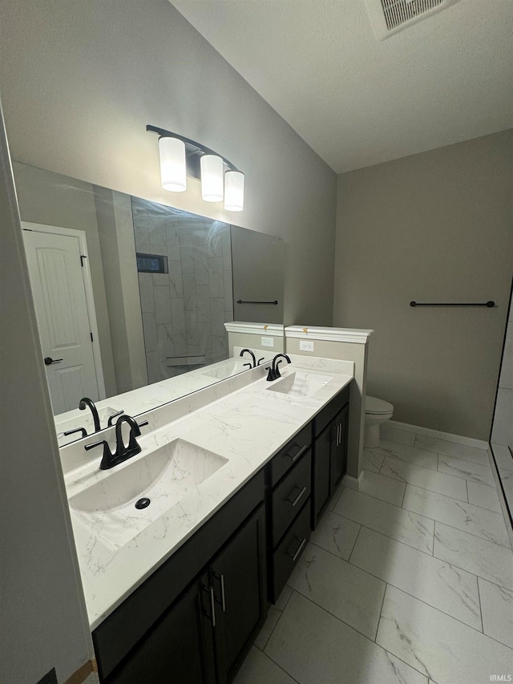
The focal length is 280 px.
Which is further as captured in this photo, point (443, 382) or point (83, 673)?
point (443, 382)

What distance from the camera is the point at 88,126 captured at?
925 millimetres

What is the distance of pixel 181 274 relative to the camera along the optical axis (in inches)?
52.4

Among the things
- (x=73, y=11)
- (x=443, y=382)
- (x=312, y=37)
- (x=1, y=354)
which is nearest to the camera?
(x=1, y=354)

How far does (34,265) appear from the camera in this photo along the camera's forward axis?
2.69 ft

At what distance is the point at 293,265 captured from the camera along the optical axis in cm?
215

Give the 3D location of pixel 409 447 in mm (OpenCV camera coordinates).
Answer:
(1359, 934, 2498)

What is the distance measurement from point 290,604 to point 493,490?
1.64m

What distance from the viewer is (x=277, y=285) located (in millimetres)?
1970

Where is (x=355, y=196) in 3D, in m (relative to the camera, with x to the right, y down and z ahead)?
(0.95, -1.39, 2.69)

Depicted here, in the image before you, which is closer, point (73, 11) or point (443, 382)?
point (73, 11)

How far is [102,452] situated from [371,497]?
1.76 meters

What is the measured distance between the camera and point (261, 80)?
1.54 m

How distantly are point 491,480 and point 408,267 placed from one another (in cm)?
179

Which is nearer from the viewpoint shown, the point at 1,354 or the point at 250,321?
the point at 1,354

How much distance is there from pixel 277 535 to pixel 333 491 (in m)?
0.79

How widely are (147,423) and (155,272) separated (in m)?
0.64

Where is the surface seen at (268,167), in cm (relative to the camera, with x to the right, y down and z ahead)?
(8, -111, 179)

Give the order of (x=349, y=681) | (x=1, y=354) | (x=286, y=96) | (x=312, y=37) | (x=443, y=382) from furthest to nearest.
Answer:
1. (x=443, y=382)
2. (x=286, y=96)
3. (x=312, y=37)
4. (x=349, y=681)
5. (x=1, y=354)

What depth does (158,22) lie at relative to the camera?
1.10m

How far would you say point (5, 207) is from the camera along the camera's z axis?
0.30 meters

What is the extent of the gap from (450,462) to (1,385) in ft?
9.36

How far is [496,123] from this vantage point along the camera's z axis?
1965 mm
